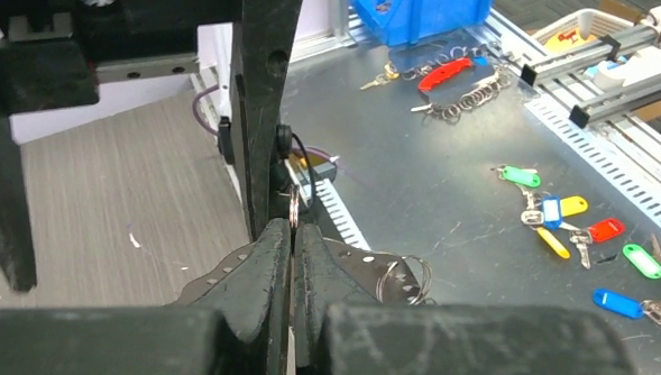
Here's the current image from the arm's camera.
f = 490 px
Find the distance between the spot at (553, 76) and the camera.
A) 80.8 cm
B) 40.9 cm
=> A
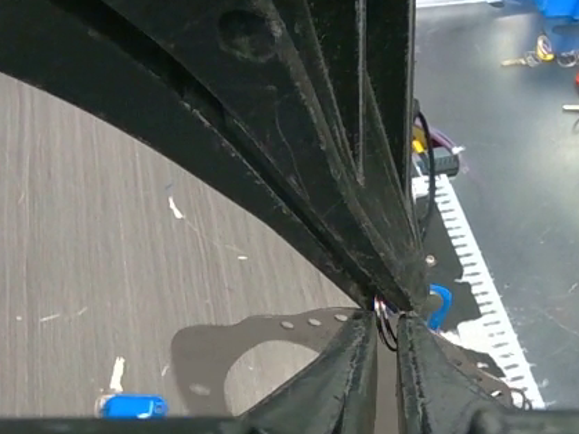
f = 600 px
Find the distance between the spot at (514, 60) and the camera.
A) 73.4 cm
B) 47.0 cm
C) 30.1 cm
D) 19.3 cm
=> A
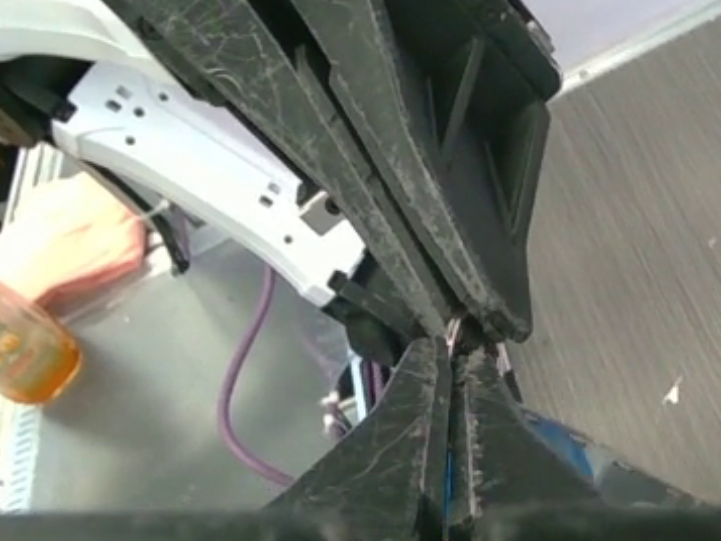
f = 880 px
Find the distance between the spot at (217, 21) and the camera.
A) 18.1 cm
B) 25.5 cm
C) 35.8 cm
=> A
